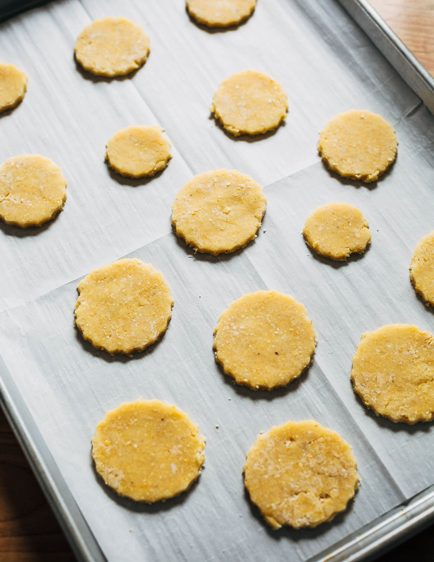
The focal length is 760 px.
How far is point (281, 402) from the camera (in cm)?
42.9
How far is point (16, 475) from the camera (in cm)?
42.9
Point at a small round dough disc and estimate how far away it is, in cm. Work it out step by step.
Position in the image: (300, 475)
Edge pixels: (244, 478), (356, 470)
Size in pixels = √((356 − 244)² + (478 − 470)²) = 112 px
Actual size ≈ 6.0 cm
Distance from the camera = focal length × actual size / size in pixels = 760 × 6.0 / 112 = 40.7 cm
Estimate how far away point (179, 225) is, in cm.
47.1
